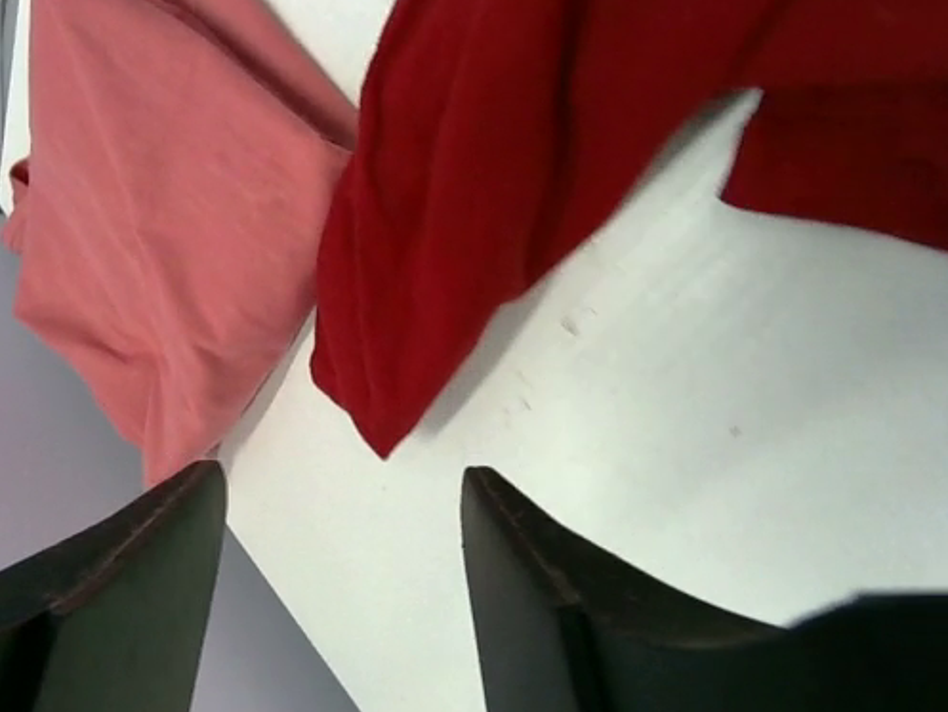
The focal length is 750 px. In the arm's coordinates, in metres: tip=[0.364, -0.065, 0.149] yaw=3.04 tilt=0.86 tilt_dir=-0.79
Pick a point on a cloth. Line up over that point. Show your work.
Cloth: at (550, 50)
Going straight down, the gripper lands at: (631, 331)
Error right in the picture ≈ -0.012 m
Error up in the picture ≈ 0.082 m
Picture right, in the arm's axes = (cos(yaw), sin(yaw)) = (cos(3.04), sin(3.04)) = (-0.995, 0.101)
Picture up, in the arm's axes = (-sin(yaw), cos(yaw)) = (-0.101, -0.995)
Move = error right * picture right + error up * picture up = -0.012 * (-0.995, 0.101) + 0.082 * (-0.101, -0.995) = (0.004, -0.083) m
Target = tip + move = (0.364, -0.065) + (0.004, -0.083) = (0.368, -0.148) m
Distance to move = sqrt(0.004^2 + (-0.083)^2) = 0.083 m
Already lined up (within 0.02 m)? 0.083 >= 0.02, so no
